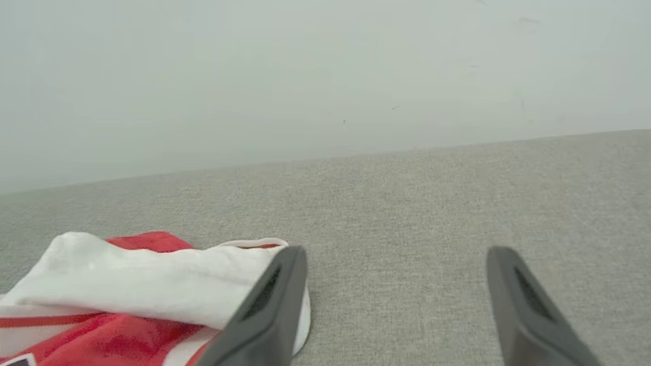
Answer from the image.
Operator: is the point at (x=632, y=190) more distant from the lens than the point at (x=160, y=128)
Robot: No.
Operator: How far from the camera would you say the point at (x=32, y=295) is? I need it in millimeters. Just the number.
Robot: 181
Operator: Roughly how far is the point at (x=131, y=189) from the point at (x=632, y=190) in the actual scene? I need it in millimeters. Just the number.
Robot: 450
